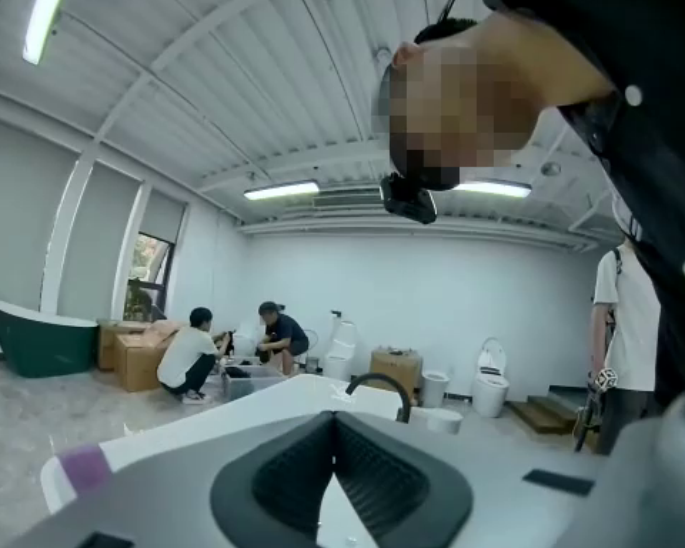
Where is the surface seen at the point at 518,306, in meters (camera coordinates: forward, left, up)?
(2.775, -2.688, -0.411)

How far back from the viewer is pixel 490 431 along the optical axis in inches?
69.91

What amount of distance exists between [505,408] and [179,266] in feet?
17.910

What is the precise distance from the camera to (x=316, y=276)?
3.901 meters

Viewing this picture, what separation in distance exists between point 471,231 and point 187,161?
4.301m

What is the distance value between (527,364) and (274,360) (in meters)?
3.690

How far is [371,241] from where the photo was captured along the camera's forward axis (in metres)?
3.707

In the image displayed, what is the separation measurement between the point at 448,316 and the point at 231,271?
4.075 m

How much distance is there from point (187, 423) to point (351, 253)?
3421 mm

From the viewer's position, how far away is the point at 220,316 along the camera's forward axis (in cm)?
380.0

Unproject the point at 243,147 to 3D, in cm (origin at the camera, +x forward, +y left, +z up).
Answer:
(239.5, 120.3, 161.2)

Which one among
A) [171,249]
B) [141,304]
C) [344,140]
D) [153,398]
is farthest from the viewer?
[171,249]

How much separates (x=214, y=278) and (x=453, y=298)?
4.165m

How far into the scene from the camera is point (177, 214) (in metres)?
3.079

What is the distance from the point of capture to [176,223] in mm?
3066

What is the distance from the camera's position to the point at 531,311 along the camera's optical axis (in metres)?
2.694

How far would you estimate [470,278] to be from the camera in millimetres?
3099

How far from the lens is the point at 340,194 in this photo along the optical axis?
3040 millimetres

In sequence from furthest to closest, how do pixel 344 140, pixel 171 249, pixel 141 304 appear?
1. pixel 171 249
2. pixel 141 304
3. pixel 344 140

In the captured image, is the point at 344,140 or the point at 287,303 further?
the point at 287,303

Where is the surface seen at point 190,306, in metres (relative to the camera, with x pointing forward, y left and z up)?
(3.218, 2.638, -0.500)

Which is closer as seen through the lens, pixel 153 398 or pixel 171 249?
pixel 153 398
